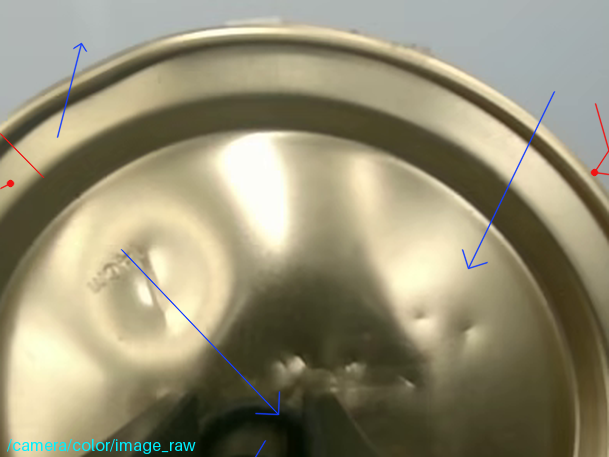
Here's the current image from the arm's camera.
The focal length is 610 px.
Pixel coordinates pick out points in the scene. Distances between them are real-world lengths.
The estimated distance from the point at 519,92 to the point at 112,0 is 0.244 m.
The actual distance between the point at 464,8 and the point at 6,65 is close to 0.271 m.
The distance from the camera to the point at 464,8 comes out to 0.346 m.
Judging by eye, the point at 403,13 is 0.349 m from the camera.
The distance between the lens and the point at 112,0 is 0.361 m.
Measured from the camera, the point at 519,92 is 0.355 m away.
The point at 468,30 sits 0.349 m from the camera.
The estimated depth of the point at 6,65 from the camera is 0.370 m.
